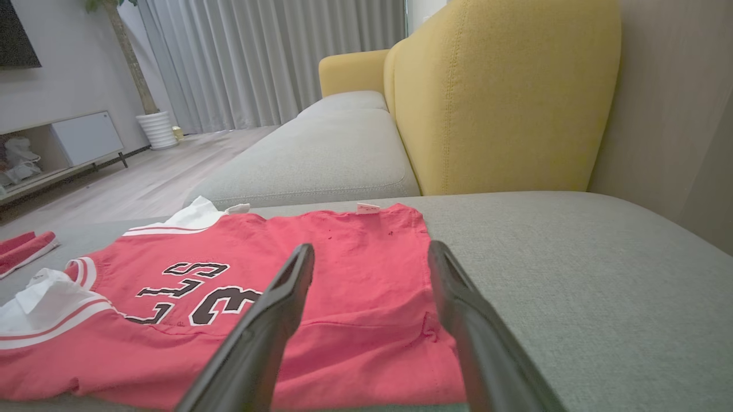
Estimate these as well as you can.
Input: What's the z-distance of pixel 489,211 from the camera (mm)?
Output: 370mm.
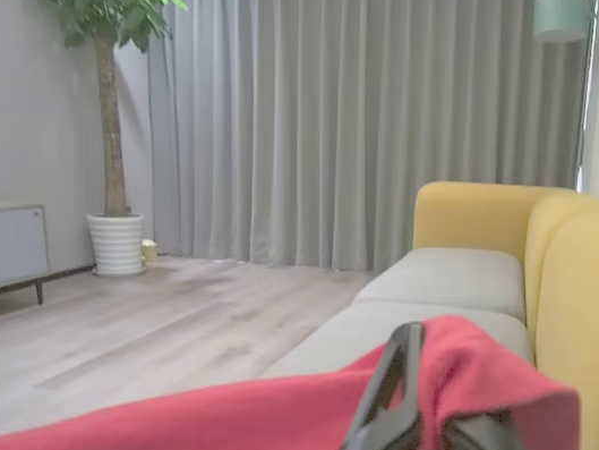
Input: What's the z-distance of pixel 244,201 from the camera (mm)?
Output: 4267mm.
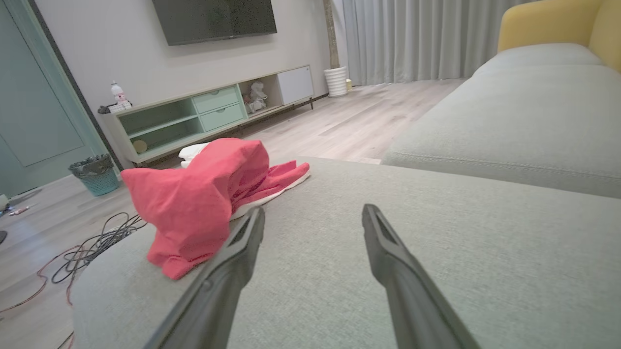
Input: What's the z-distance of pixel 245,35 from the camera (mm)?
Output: 2531mm.
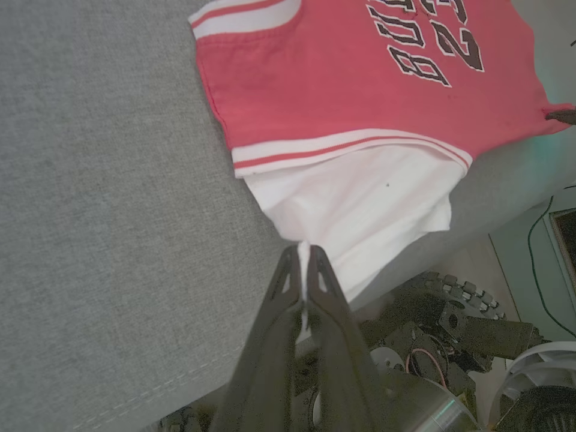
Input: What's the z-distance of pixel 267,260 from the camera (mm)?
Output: 179mm.
